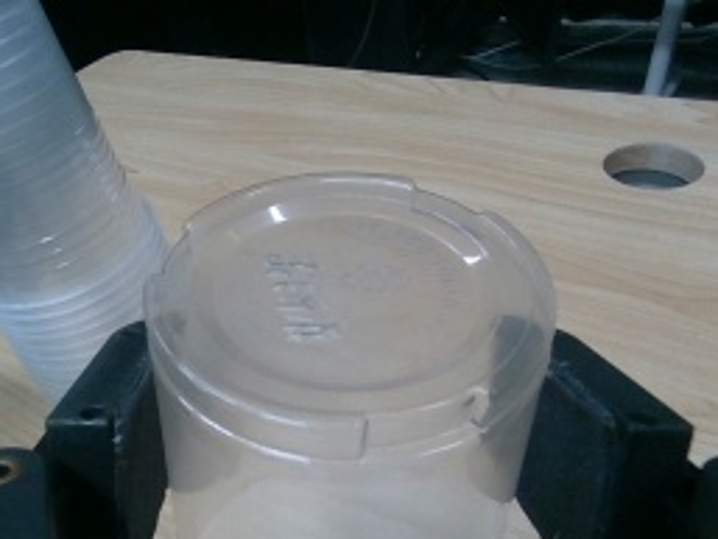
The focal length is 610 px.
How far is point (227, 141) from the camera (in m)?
0.46
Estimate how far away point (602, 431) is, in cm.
7.5
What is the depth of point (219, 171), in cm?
42.8
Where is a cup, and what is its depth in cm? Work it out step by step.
Pixel: (353, 303)
Endpoints: (163, 421), (529, 421)
Size in the image = 529 − 163 = 366 px
Real size ≈ 4.8 cm
Depth = focal length × real size ÷ size in the image = 610 × 4.8 ÷ 366 = 8.0 cm
